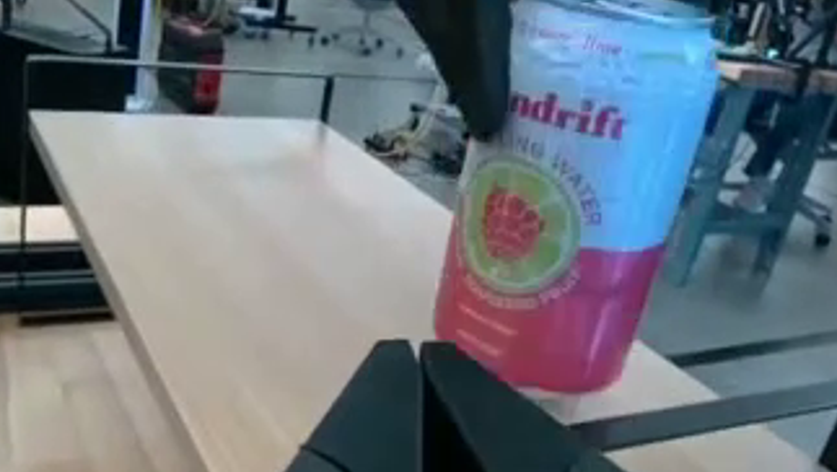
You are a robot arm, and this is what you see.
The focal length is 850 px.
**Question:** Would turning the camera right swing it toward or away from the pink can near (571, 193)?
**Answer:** Toward

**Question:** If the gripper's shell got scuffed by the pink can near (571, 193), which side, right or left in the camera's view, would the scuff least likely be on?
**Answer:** Left

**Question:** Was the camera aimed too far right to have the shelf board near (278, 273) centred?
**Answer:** Yes

